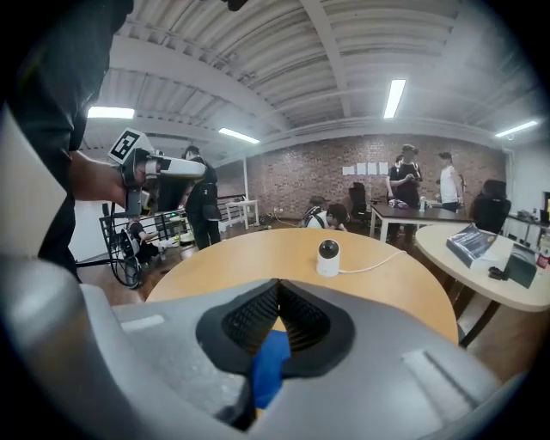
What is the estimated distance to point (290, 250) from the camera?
0.583 metres

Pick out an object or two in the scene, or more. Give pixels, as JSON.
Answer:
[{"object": "cloth", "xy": [270, 365]}]

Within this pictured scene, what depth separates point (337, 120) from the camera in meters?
2.293

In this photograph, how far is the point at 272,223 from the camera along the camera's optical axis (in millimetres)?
3977

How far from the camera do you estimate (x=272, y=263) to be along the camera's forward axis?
486 millimetres

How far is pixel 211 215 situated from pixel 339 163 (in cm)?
308.7

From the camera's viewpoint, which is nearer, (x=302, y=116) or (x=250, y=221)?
(x=302, y=116)

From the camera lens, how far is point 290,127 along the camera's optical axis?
310.6 centimetres

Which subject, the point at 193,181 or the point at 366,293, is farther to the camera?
the point at 366,293

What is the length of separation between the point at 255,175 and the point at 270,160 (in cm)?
76.3

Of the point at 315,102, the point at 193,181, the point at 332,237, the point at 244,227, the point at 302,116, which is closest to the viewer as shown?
the point at 193,181

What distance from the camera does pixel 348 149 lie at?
2.778 metres

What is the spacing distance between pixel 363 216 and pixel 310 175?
1.750 metres

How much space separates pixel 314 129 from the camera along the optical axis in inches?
109.09

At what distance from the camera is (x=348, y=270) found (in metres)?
0.392

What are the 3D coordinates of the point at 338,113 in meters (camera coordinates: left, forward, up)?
(-1.419, 2.497, 2.549)

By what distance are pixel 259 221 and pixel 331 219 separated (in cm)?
287.7

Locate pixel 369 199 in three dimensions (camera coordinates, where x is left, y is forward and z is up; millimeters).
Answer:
(-2156, 2760, 444)
